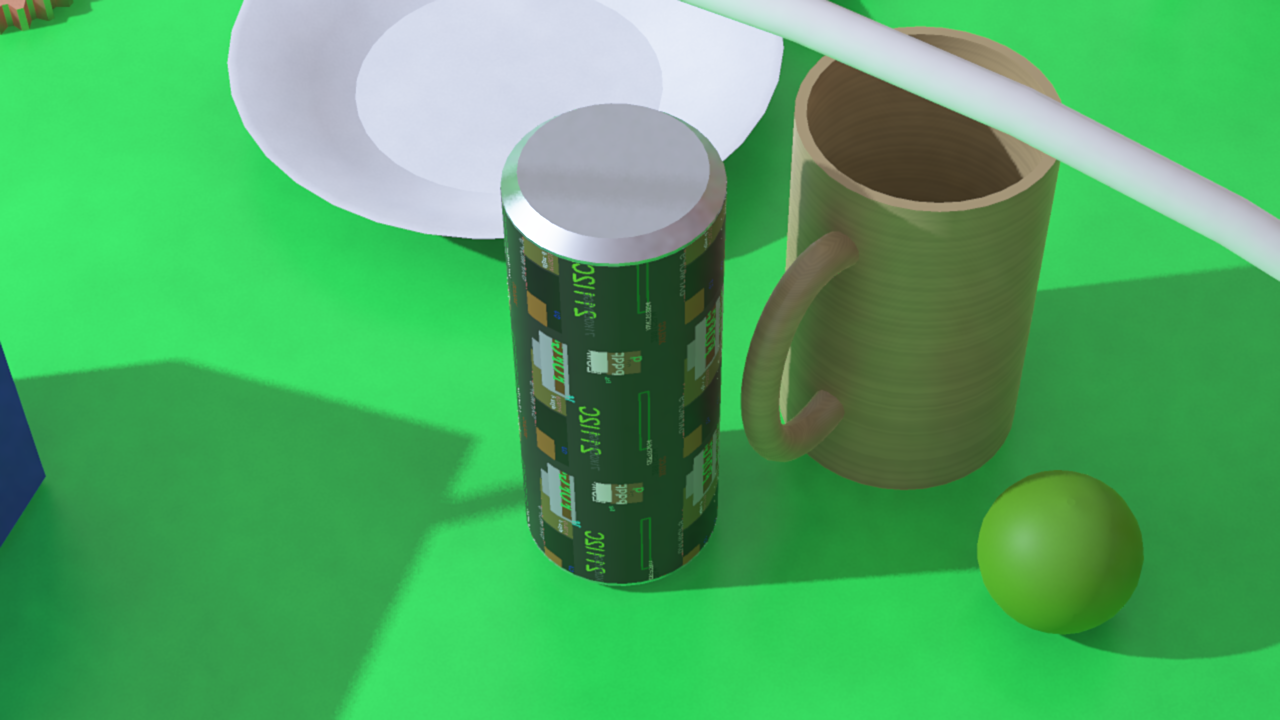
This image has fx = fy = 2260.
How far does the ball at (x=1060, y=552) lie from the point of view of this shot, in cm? 57.1 cm
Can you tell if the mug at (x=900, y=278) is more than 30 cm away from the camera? yes
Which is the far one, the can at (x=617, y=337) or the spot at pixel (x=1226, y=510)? the spot at pixel (x=1226, y=510)
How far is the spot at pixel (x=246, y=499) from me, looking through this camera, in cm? 63.3 cm
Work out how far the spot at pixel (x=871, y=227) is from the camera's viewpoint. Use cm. 55.9 cm
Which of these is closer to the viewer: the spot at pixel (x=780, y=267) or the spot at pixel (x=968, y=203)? the spot at pixel (x=968, y=203)
